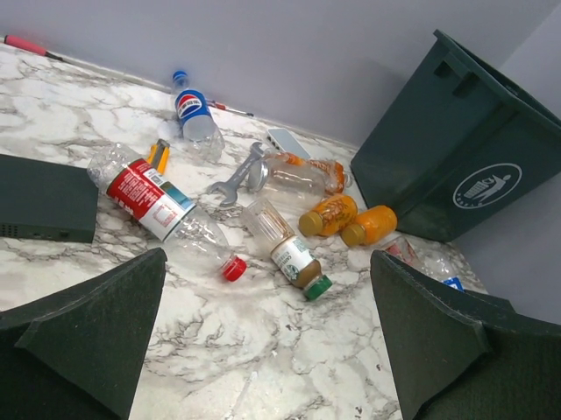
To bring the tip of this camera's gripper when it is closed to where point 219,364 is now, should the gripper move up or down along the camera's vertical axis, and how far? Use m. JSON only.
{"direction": "down", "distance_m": 0.152}

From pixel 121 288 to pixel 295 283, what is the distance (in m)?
0.405

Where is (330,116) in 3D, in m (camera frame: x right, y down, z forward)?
(0.122, -0.252, 0.885)

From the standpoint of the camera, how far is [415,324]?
10.0 cm

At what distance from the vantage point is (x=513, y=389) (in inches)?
2.38

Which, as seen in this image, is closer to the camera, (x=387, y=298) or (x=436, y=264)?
(x=387, y=298)

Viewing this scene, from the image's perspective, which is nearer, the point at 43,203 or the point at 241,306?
the point at 43,203

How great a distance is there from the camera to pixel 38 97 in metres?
0.509

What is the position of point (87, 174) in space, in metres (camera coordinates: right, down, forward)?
(-0.249, -0.051, 0.433)

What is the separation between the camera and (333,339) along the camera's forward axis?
0.493 meters

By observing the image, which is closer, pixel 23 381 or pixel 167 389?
pixel 23 381

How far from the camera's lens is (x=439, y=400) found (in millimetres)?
85

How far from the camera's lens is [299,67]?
0.758 metres

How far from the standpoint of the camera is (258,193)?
0.606m

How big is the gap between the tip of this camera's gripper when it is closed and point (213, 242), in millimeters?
304

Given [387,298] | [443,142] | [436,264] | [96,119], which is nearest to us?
[387,298]

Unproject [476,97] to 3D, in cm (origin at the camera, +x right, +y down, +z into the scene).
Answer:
(32.1, -19.5, 56.6)

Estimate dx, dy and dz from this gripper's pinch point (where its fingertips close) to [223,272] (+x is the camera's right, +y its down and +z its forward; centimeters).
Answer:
(-7.0, 5.7, 29.6)

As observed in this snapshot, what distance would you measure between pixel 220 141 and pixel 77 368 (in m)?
0.529

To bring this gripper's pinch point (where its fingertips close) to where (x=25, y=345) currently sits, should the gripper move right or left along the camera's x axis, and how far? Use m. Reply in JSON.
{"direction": "left", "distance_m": 0.045}

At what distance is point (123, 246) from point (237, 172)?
0.256m

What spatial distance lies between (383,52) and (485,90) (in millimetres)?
303

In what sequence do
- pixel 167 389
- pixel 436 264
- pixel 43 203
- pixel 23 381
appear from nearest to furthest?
pixel 23 381 → pixel 167 389 → pixel 43 203 → pixel 436 264

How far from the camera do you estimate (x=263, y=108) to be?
2.672ft

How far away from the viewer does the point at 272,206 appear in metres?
0.539

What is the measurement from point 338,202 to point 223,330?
0.312 m

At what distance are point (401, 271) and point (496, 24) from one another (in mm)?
950
